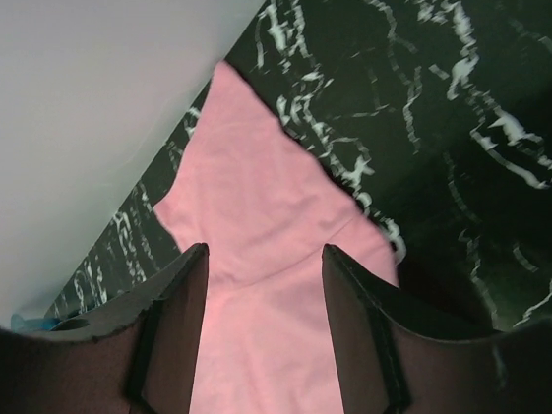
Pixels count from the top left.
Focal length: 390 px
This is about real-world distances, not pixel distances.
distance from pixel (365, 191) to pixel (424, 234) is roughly 0.046 m
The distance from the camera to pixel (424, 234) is 0.226 m.
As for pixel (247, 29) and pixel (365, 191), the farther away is pixel (247, 29).
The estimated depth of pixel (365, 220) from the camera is 0.249 m.
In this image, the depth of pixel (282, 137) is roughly 0.289 m.
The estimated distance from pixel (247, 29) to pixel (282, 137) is 0.097 m.
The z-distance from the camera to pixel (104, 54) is 0.271 m.
